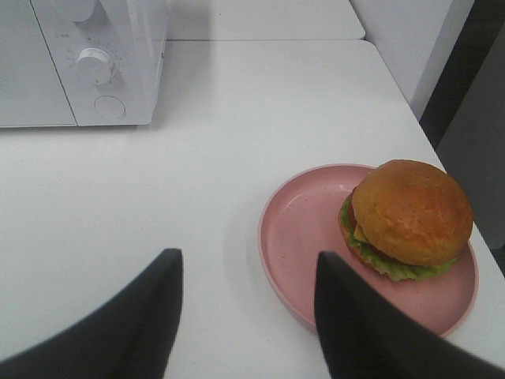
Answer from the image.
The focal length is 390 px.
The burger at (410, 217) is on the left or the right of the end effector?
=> right
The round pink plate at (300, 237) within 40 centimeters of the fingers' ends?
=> yes
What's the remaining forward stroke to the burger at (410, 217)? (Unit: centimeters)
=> about 19.3 centimeters
